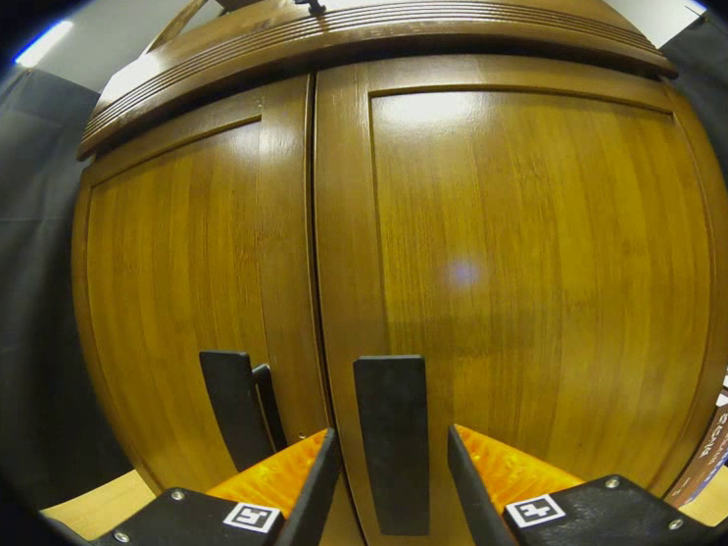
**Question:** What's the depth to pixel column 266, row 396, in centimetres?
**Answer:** Estimated at 17.0 cm.

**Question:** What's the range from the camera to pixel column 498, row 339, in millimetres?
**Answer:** Looks like 149 mm.

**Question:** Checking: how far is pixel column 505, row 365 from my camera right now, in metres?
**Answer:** Approximately 0.149 m.

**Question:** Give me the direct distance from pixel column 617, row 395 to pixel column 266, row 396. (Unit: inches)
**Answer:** Around 8.5 in, point to point.

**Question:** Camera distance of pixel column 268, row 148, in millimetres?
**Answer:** Estimated at 173 mm.

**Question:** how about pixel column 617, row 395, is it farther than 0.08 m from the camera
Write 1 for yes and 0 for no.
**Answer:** 1

